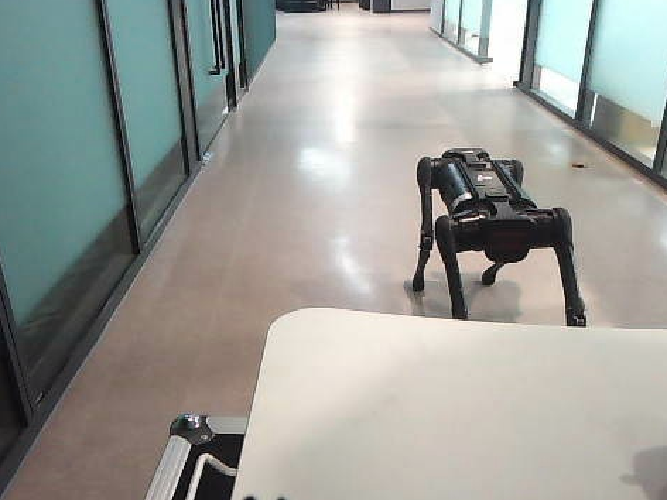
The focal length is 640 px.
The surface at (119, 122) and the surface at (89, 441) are 1.1 metres apart.
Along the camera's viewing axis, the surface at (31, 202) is 1.6 metres out.
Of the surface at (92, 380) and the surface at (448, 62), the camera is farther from the surface at (448, 62).
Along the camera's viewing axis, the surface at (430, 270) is 2.3 metres out.
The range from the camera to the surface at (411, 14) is 8.2 metres.
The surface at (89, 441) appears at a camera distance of 1.5 metres.
